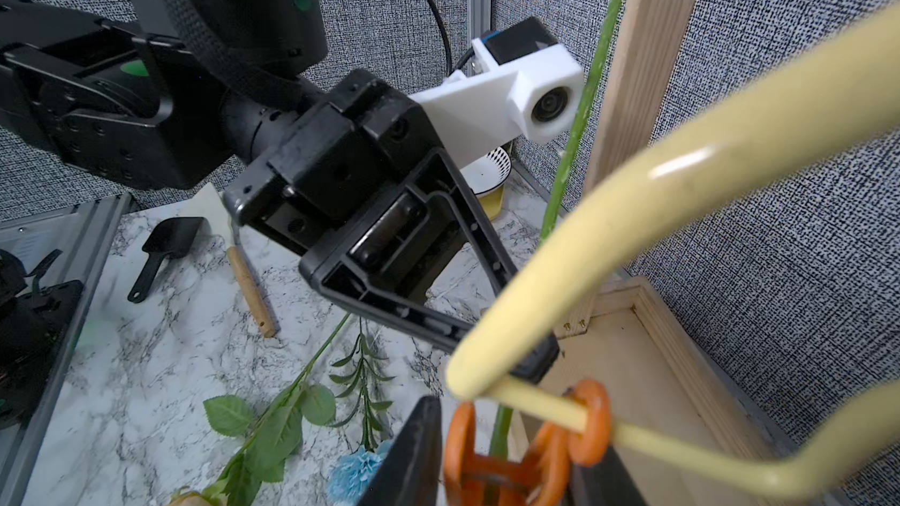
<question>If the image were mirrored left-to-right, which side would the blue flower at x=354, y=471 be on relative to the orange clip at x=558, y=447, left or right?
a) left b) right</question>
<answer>b)</answer>
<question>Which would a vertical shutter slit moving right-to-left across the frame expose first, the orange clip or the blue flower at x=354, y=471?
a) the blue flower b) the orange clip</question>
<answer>b)</answer>
